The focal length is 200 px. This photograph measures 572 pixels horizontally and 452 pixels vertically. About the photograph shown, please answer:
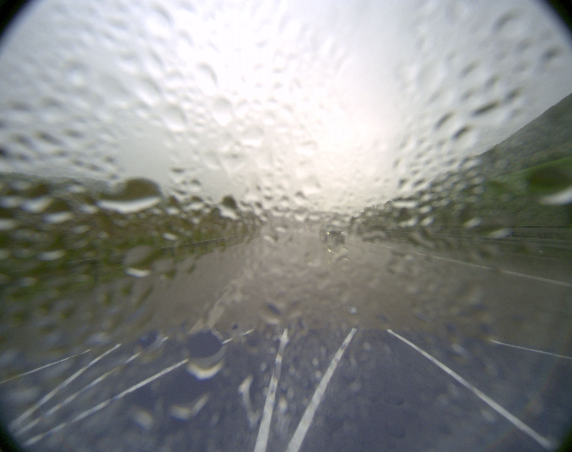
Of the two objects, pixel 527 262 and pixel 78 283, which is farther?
pixel 527 262

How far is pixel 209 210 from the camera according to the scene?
47789 mm

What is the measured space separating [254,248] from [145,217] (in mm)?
11539

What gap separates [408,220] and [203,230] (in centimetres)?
5861

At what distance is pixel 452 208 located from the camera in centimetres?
4239

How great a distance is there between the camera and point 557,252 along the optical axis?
7.92m

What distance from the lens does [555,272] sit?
749 centimetres

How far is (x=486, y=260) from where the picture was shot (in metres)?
10.3

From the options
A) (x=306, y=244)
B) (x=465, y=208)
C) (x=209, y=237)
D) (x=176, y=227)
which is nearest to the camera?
(x=306, y=244)

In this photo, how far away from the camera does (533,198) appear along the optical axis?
28847 mm

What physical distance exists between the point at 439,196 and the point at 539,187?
24.0 meters

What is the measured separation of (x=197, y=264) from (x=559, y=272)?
47.5 feet

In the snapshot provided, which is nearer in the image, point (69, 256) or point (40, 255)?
point (40, 255)

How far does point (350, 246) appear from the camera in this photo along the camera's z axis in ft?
48.7

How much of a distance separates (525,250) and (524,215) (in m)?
30.6

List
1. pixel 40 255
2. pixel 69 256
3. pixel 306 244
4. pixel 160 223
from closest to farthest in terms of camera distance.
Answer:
1. pixel 40 255
2. pixel 69 256
3. pixel 306 244
4. pixel 160 223

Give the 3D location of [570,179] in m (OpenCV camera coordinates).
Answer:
(36.89, -6.38, 26.12)

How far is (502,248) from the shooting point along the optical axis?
379 inches

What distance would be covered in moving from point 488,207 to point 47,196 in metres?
53.0

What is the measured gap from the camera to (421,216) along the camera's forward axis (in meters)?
55.0

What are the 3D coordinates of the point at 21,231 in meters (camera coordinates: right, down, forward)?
(-11.67, 0.16, 8.81)

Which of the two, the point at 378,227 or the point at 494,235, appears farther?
the point at 378,227

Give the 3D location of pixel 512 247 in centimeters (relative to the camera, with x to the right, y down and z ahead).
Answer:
(1043, 91, 929)
